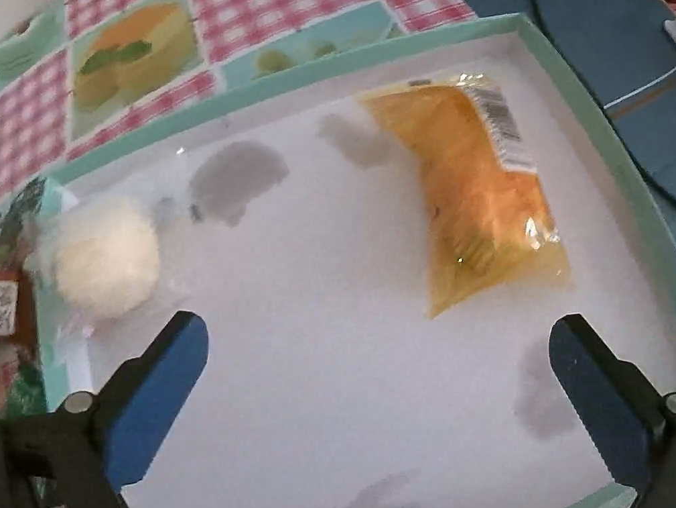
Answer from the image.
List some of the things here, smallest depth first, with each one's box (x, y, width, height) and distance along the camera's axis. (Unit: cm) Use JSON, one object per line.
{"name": "orange snack packet", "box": [360, 74, 209, 243], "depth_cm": 13.8}
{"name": "white bun in plastic", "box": [55, 198, 106, 121], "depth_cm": 14.8}

